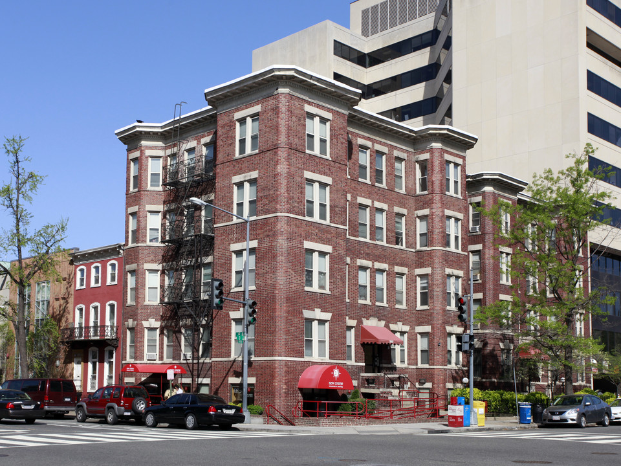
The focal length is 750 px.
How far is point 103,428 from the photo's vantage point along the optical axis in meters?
30.7

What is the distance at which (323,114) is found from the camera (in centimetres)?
3922

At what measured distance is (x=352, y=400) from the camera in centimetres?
3726

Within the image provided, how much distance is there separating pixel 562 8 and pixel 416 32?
689 inches

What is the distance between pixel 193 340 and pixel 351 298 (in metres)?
9.05

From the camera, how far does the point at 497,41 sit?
6461cm

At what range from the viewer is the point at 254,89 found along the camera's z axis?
127 ft

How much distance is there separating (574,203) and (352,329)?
14.5 m

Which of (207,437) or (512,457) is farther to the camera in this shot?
(207,437)

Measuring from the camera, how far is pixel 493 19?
213 feet

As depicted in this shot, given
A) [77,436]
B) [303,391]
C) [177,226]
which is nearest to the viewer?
[77,436]

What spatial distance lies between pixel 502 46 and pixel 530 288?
22.7 m

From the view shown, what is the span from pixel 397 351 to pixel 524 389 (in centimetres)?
1167

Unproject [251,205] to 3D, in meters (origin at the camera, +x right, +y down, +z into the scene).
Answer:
(-3.04, -1.41, 38.51)

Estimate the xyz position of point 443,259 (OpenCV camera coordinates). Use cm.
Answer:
(800, 162, 4524)

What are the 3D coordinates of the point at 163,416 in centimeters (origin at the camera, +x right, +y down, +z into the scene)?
(-607, 756, 3091)

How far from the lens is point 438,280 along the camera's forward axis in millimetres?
44863

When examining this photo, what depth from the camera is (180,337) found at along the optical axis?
4286 centimetres

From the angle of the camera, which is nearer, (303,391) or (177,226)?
(303,391)

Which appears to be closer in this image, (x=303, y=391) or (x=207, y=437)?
(x=207, y=437)

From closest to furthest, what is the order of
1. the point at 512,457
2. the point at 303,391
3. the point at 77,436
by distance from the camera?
1. the point at 512,457
2. the point at 77,436
3. the point at 303,391

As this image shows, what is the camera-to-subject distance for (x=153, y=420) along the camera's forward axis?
31.5 meters

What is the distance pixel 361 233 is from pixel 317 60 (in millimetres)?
35550
